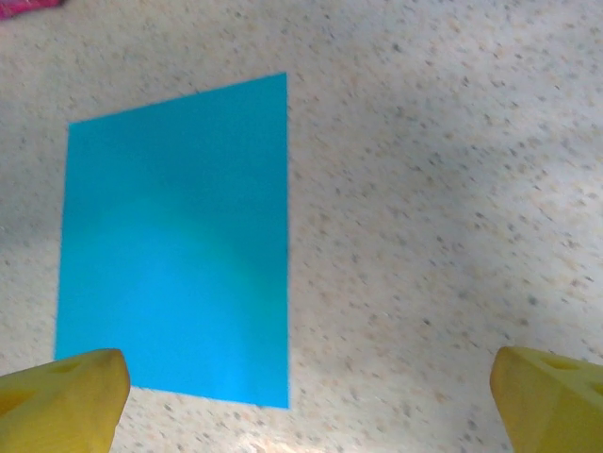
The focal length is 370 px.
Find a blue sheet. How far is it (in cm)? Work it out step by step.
Position in the image: (174, 243)
Opposite edges: (171, 100), (171, 391)
Span in the image = 391 − 100 = 291 px
Actual span ≈ 19.4 cm
Distance from the camera = focal length × actual span / span in the image = 370 × 19.4 / 291 = 24.7 cm
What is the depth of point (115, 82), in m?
0.28
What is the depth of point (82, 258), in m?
0.27
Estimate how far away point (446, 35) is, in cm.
18.9
